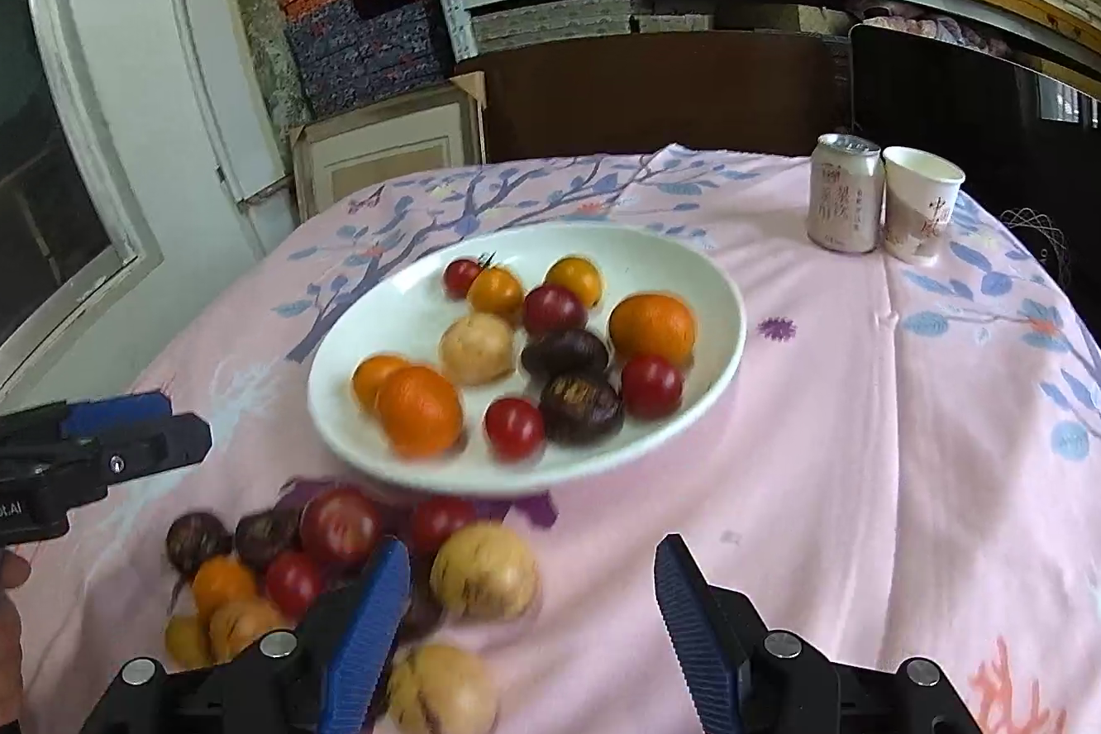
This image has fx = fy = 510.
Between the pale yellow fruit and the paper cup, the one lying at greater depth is the paper cup.
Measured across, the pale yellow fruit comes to 4.2 cm.
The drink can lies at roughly 31.2 cm from the camera.
